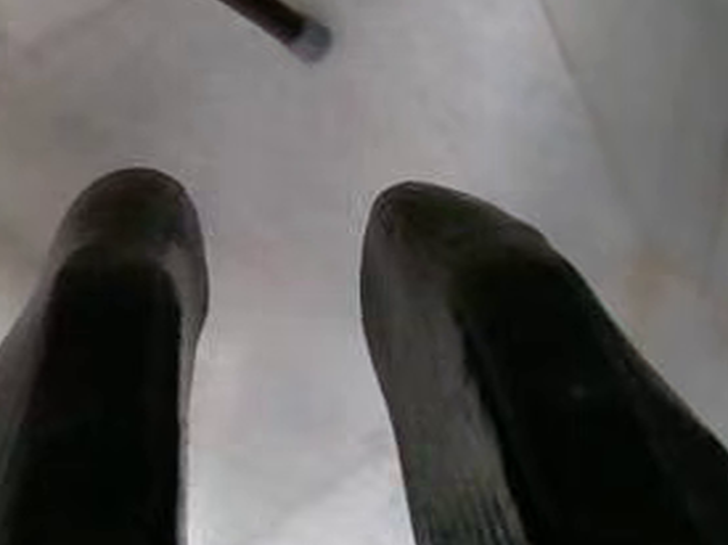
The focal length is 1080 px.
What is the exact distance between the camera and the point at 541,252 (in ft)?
0.293

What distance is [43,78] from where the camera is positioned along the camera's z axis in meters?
0.647

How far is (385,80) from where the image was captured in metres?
0.693

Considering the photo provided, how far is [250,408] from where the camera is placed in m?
0.676

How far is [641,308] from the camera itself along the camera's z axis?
728 millimetres

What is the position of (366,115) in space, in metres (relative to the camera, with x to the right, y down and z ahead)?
(0.001, -0.101, 0.690)

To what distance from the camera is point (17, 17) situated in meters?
0.644

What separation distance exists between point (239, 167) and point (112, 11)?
12.9cm

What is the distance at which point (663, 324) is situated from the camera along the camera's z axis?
0.731m

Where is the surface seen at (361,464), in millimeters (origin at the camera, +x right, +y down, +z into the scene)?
(-4, 117, 690)

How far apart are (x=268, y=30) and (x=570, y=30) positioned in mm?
207

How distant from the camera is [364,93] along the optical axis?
0.690 m

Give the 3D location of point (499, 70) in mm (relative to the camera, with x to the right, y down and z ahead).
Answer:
(86, -131, 709)

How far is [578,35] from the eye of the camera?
0.720 m

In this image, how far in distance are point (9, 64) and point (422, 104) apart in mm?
265
